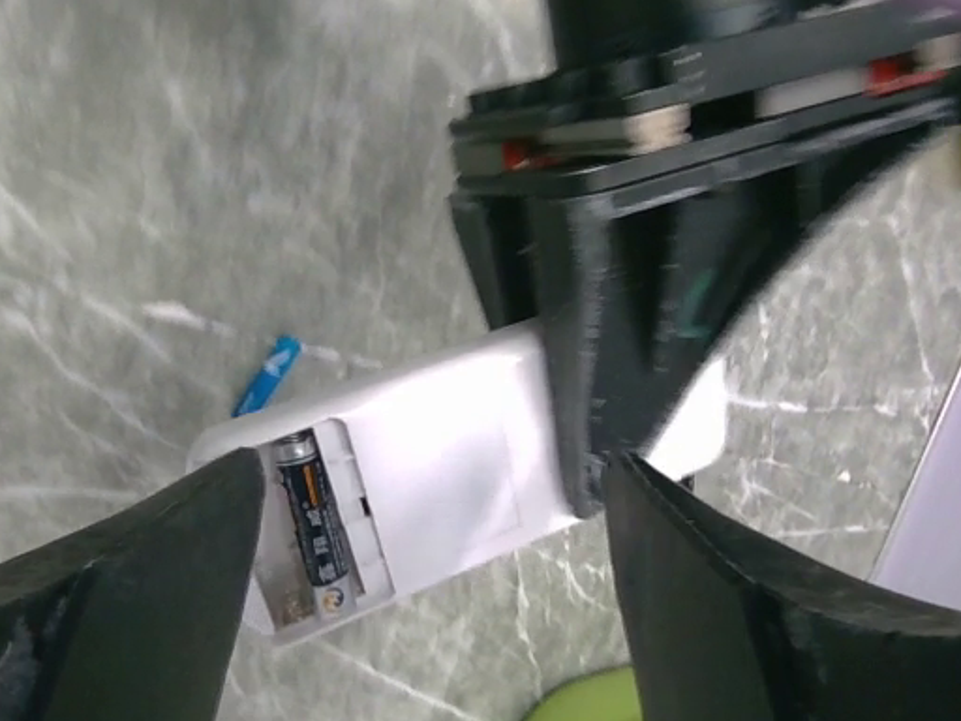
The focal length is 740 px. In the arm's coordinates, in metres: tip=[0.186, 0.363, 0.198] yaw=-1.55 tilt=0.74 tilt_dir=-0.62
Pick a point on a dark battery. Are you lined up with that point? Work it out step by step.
Dark battery: at (297, 453)
Going straight down, the gripper lands at: (396, 443)
Error right in the picture ≈ -0.021 m
Error up in the picture ≈ 0.000 m
Picture right, in the arm's axes = (cos(yaw), sin(yaw)) = (cos(-1.55), sin(-1.55)) = (0.021, -1.000)
Picture up, in the arm's axes = (-sin(yaw), cos(yaw)) = (1.000, 0.021)
Move = error right · picture right + error up · picture up = -0.021 · (0.021, -1.000) + 0.000 · (1.000, 0.021) = (0.000, 0.021) m
Target = tip + move = (0.186, 0.363) + (0.000, 0.021) = (0.186, 0.384) m
Distance to move = √(0.000² + 0.021²) = 0.021 m
Lined up (within 0.02 m)? 0.021 ≥ 0.02, so no
